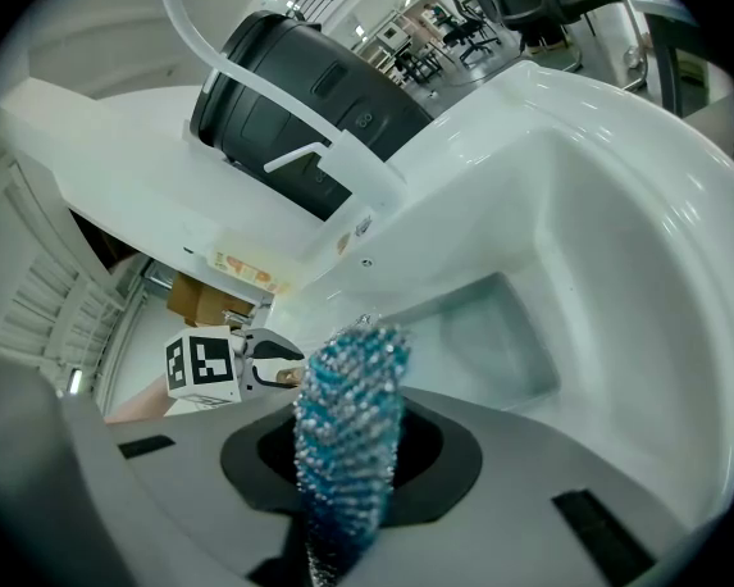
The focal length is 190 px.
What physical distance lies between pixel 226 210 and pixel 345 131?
18.36 inches

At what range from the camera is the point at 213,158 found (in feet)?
1.465

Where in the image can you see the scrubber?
[352,400]

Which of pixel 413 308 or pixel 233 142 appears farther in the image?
pixel 233 142

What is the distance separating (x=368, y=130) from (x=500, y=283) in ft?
1.903

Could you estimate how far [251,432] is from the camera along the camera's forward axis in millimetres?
55

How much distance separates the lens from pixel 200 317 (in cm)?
120.0

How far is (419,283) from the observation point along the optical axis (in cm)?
32.6

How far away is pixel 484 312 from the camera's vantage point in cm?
25.2

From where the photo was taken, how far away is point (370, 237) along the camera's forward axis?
0.272 meters

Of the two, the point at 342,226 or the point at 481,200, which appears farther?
the point at 342,226

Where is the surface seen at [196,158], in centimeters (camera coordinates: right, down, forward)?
(-53.7, -43.4, 40.6)

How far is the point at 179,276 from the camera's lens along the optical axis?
107.1cm

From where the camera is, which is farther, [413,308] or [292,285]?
[292,285]

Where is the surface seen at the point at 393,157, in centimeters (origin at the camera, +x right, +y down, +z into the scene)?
(4.3, -20.6, 25.5)

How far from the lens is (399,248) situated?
0.276 metres

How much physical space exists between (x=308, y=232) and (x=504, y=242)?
1.867 ft

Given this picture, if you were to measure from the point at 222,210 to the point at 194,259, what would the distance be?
3.354 feet
